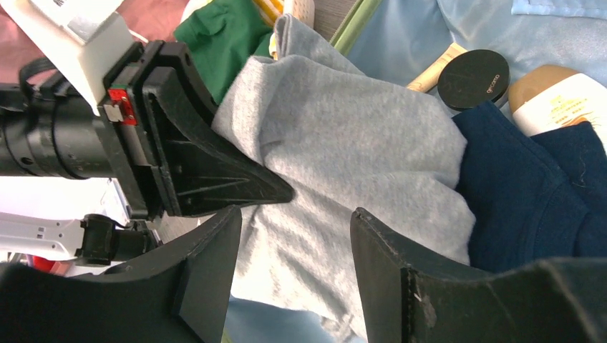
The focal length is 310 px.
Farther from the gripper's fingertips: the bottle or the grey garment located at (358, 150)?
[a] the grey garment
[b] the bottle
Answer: b
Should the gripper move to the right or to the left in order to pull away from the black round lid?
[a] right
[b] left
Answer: b
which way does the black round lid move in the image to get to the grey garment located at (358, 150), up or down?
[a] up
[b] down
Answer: b
